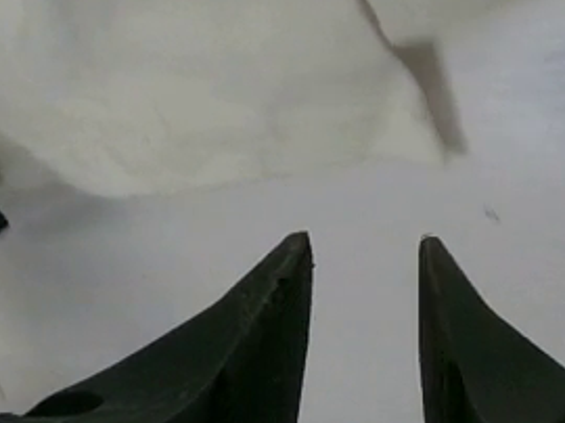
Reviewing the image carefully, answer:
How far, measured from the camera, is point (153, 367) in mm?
91

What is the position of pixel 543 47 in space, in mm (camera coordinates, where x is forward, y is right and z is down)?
(166, 55, -34)

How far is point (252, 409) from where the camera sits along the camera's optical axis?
4.43 inches

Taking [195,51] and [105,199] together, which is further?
[105,199]

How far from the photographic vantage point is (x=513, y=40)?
169mm

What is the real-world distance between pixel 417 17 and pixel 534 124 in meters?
0.036

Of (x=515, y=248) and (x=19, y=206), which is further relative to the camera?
(x=19, y=206)

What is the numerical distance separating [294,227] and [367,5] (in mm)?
91

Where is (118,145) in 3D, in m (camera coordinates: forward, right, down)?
(0.276, -0.053, -0.022)

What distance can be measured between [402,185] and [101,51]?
0.100 meters

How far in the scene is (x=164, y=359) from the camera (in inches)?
3.70

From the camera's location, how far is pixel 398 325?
0.259 meters

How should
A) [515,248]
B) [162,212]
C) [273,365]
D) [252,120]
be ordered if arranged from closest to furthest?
[273,365] < [515,248] < [252,120] < [162,212]

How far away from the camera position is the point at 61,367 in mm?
464

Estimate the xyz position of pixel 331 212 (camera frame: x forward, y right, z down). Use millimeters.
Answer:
(244, 15, 0)

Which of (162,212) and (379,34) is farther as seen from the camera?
(162,212)

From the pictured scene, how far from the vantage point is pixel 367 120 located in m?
0.210

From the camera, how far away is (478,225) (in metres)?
0.211

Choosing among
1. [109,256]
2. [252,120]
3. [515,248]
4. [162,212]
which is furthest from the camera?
[109,256]

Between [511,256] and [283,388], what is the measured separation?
0.319 ft

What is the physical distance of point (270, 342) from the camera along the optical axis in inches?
4.76

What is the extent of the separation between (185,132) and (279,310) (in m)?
0.140
